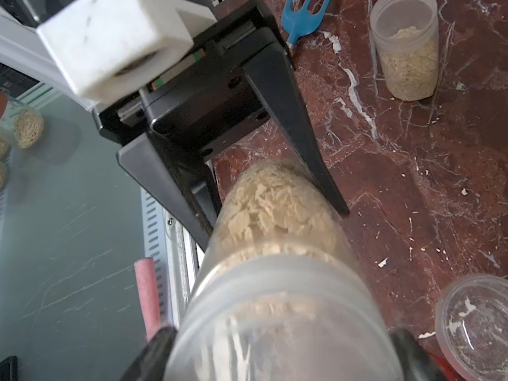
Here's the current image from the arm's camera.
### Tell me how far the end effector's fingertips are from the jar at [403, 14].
34.9 centimeters

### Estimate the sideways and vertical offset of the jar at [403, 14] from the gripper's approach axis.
right by 12.7 centimeters and up by 3.3 centimeters

